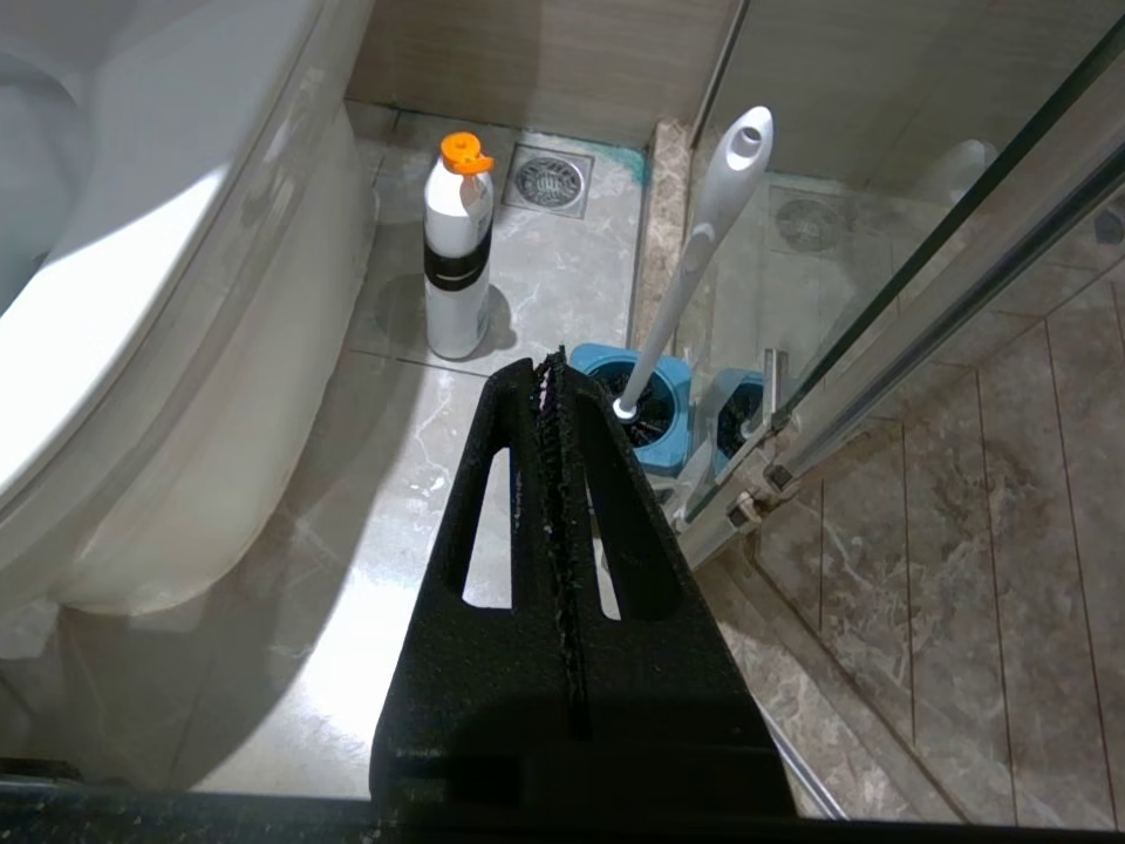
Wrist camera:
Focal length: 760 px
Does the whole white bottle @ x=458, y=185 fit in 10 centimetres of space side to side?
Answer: Yes.
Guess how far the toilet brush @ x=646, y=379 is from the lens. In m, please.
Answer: 0.552 metres.
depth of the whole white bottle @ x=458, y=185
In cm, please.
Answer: 57.2 centimetres.
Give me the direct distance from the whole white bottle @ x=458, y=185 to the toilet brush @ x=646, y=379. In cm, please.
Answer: 20.2 centimetres.
